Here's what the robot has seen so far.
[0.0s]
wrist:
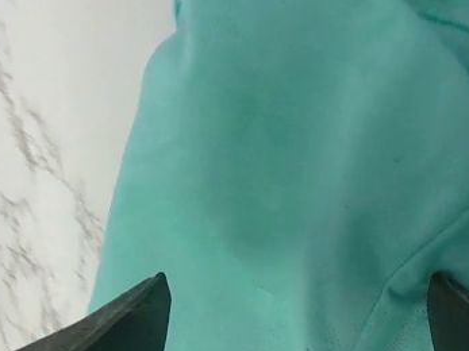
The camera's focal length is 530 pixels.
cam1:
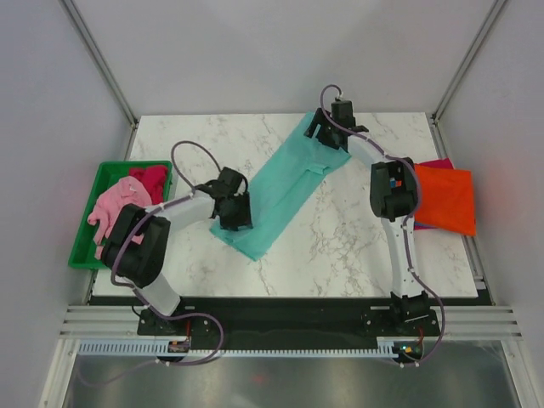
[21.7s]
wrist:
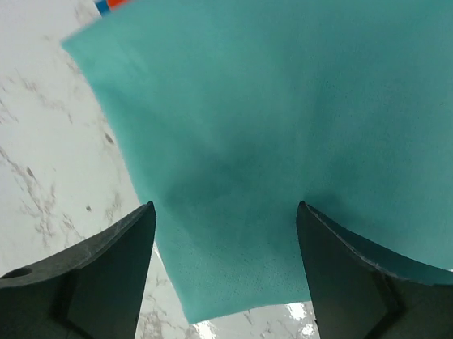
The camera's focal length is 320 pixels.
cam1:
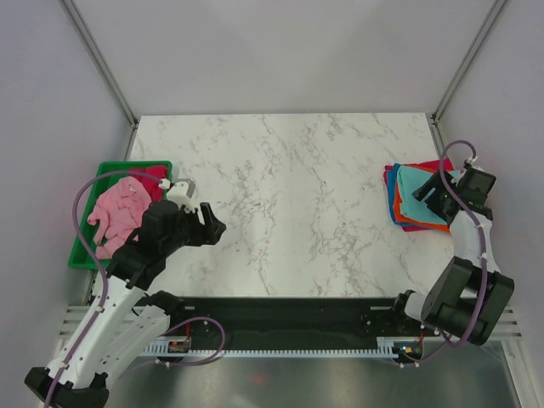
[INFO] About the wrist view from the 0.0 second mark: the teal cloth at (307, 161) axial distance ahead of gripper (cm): 3.7
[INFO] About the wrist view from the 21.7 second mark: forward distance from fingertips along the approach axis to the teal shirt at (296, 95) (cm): 4.4
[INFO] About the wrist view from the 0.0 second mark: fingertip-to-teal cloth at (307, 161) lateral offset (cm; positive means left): -0.3
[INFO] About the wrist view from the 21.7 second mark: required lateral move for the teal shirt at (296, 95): right
